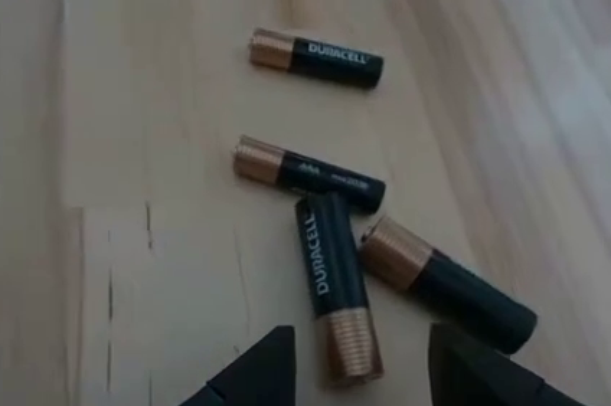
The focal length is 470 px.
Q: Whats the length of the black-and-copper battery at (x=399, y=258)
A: It measures roughly 4.8 cm.
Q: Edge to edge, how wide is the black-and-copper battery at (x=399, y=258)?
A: About 1.2 cm, judging by the image.
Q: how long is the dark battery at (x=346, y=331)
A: It measures roughly 4.8 cm.
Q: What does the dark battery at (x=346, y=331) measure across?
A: The dark battery at (x=346, y=331): about 1.3 cm.
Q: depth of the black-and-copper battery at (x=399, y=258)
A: Approximately 12.0 cm.
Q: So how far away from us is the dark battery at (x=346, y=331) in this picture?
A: Estimated at 10.7 cm.
